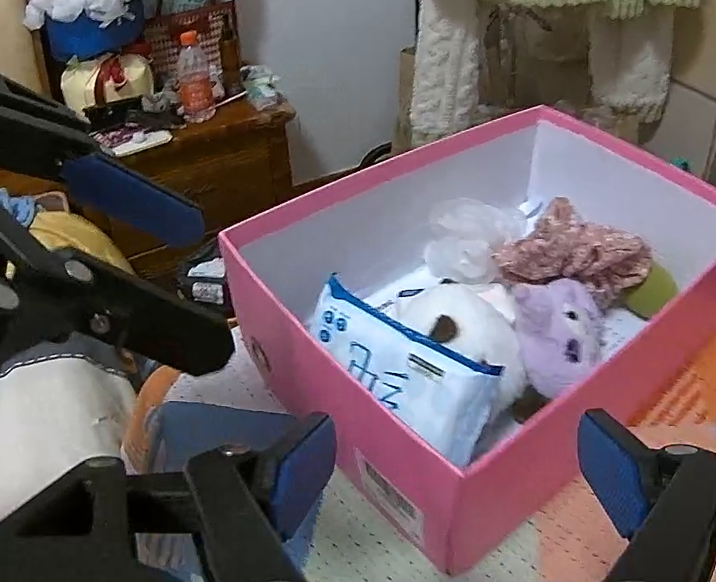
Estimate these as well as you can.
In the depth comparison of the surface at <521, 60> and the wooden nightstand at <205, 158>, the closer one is the wooden nightstand at <205, 158>.
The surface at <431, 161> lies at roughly 41.4 centimeters from the camera.
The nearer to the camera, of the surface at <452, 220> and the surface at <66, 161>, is the surface at <66, 161>.
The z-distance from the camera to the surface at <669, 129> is 118.4 centimeters.
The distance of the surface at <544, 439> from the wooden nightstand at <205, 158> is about 98.2 centimeters.
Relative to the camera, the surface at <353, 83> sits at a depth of 156.0 centimeters.
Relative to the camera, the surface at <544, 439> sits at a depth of 24.4 centimeters.
